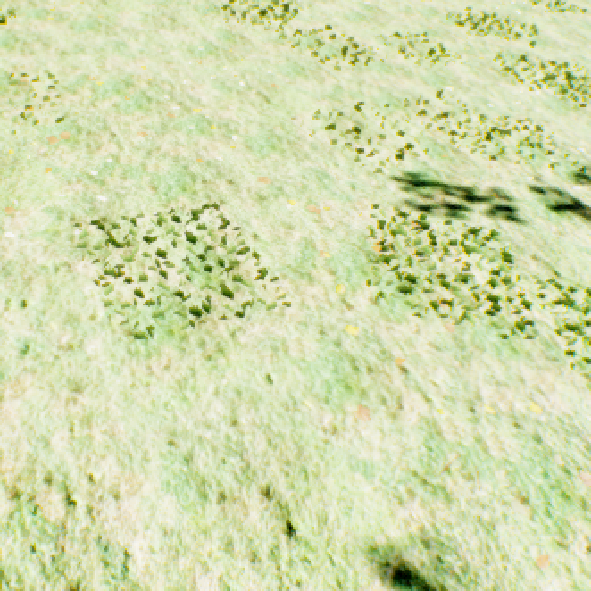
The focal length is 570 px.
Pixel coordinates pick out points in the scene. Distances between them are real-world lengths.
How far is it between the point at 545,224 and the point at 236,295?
389 cm

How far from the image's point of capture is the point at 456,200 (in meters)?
6.84

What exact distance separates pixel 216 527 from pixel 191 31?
312 inches

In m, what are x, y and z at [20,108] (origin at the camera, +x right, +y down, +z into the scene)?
(-3.27, -2.22, 6.13)

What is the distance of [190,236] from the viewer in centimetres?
520

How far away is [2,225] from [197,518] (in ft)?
9.98

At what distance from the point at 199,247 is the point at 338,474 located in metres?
2.29

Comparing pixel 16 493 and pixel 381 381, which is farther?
pixel 381 381

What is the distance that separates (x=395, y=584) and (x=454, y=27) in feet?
36.2

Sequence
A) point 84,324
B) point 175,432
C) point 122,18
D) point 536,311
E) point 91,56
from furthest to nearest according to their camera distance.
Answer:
point 122,18 > point 91,56 > point 536,311 > point 84,324 > point 175,432

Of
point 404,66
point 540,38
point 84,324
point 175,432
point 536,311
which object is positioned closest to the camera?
point 175,432

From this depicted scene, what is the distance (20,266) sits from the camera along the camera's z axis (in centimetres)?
448

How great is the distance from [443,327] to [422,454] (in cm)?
132

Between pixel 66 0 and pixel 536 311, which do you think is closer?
pixel 536 311

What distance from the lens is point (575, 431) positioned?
485cm

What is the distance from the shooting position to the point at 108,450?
366 cm

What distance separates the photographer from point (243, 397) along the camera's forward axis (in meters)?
4.22

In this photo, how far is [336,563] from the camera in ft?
11.9

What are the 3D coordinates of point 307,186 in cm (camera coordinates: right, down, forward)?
(11, -123, 635)

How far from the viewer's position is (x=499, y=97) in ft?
30.9

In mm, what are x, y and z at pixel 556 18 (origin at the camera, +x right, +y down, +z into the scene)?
(5859, -6414, 13646)

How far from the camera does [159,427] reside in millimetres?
3872

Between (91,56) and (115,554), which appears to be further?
(91,56)
